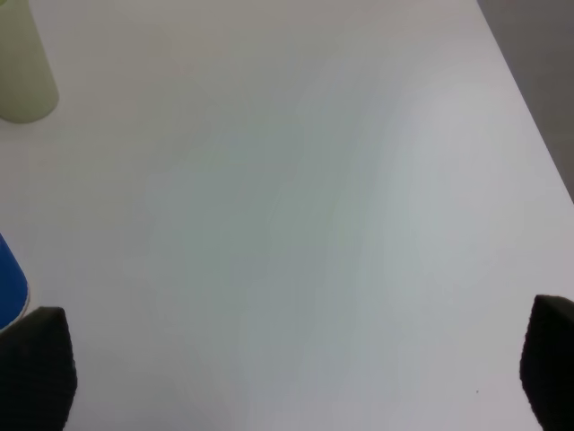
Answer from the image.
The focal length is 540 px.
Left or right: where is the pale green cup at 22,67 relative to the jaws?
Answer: left
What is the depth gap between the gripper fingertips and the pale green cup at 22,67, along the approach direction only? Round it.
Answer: 32cm
